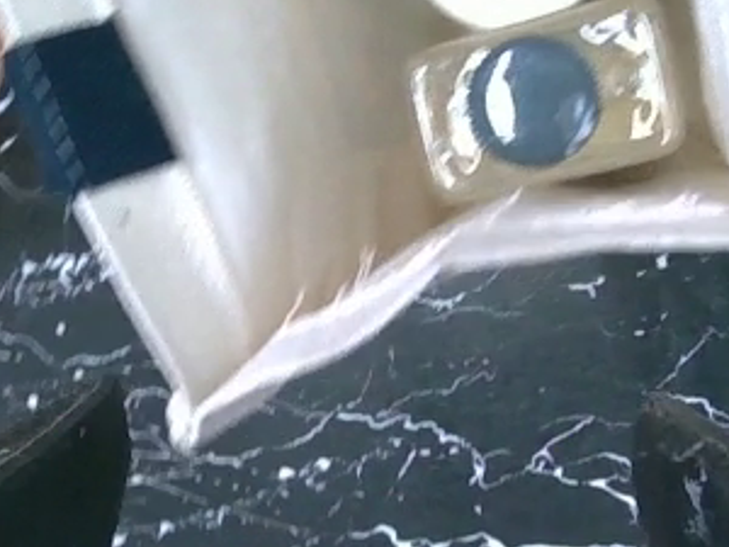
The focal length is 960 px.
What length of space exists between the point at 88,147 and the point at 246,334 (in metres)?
0.06

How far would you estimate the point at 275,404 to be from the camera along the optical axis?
1.611 feet

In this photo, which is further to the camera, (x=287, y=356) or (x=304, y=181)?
(x=304, y=181)

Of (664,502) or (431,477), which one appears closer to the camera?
(664,502)

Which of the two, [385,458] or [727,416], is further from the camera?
[385,458]

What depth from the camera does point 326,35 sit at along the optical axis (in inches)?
11.92

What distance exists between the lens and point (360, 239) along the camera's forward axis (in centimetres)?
30.0

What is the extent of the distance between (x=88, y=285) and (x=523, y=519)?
0.841ft

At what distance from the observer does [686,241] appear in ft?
0.62

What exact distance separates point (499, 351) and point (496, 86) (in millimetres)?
217

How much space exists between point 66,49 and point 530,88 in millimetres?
116

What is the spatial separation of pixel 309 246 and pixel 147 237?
54mm

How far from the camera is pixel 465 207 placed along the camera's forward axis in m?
0.31

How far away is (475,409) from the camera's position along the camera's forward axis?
0.46 metres

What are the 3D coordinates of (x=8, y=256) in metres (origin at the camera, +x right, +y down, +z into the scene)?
(-0.194, -0.009, 0.523)

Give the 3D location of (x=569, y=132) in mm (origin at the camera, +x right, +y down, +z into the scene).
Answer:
(54, -37, 248)

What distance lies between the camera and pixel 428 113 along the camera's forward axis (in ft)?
0.91

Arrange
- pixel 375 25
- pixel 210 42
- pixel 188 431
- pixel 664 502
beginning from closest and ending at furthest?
pixel 664 502 < pixel 188 431 < pixel 210 42 < pixel 375 25

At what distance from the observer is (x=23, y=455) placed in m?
0.11

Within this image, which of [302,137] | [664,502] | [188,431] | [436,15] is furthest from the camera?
[436,15]

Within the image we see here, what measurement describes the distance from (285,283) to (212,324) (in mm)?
29

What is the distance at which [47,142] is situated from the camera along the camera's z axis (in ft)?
0.73

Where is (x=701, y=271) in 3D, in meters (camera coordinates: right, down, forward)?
(0.148, -0.001, 0.416)
